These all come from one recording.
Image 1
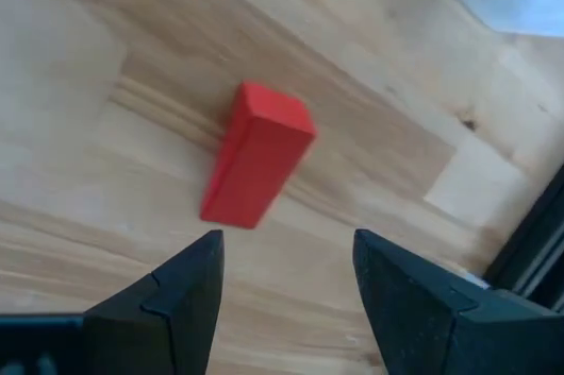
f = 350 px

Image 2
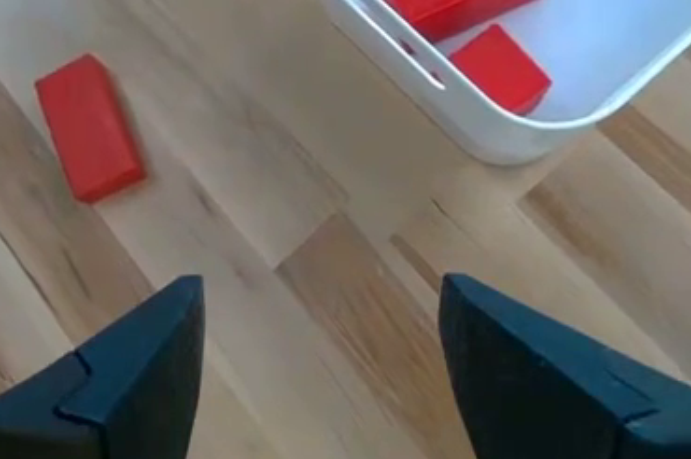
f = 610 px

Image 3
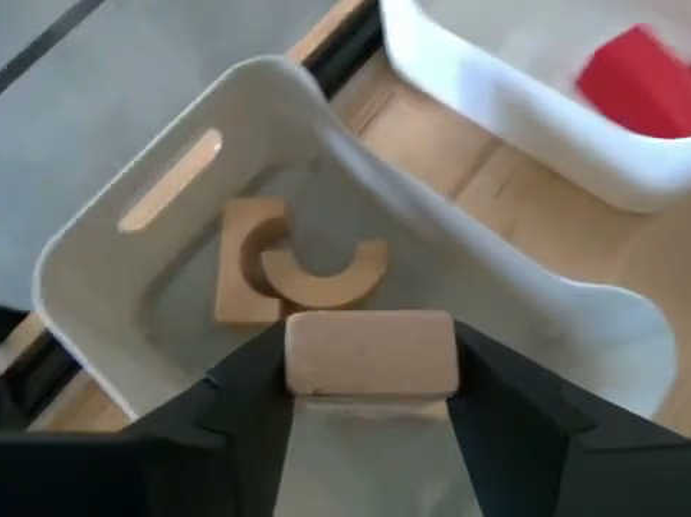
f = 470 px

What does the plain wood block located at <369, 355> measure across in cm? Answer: 1.7 centimetres
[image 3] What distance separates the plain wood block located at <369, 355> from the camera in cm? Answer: 8.7 centimetres
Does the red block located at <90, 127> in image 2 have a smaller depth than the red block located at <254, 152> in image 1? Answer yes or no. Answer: no
